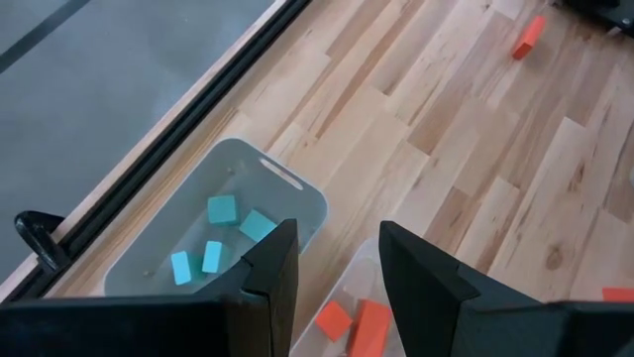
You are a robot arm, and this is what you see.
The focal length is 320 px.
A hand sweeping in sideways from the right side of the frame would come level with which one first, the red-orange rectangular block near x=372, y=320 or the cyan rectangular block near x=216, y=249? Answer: the red-orange rectangular block
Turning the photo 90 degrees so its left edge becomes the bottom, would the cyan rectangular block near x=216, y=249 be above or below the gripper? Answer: below
